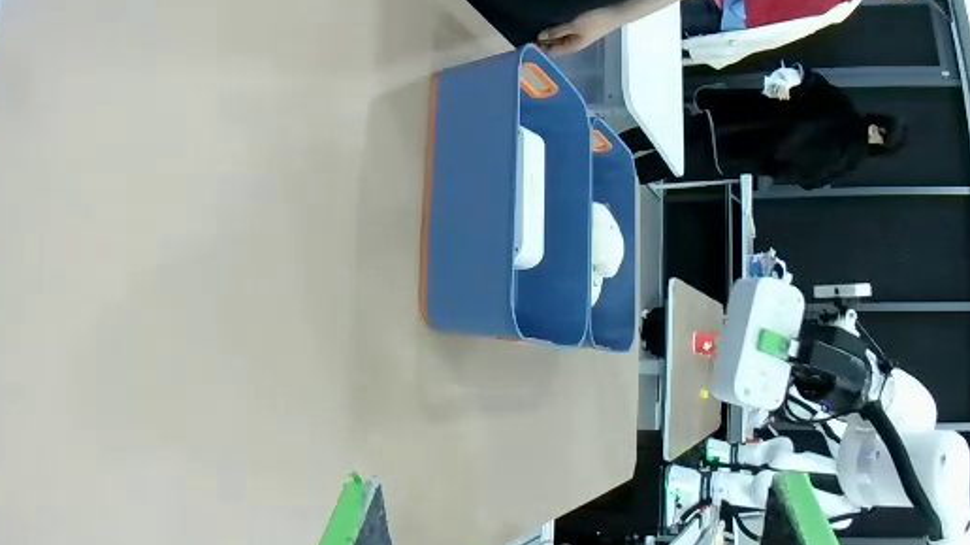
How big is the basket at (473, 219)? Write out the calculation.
Actual size ≈ 25.2 cm
Edge pixels: (504, 336), (513, 54)
Size in pixels = √((513 − 504)² + (336 − 54)²) = 282 px
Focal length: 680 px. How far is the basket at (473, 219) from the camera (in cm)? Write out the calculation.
Depth = focal length × actual size / size in pixels = 680 × 25.2 / 282 = 60.8 cm
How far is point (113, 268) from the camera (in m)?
0.316
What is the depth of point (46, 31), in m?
0.263
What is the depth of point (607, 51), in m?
1.358
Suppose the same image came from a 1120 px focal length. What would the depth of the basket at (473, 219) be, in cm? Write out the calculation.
Depth = focal length × actual size / size in pixels = 1120 × 25.2 / 282 = 100.1 cm
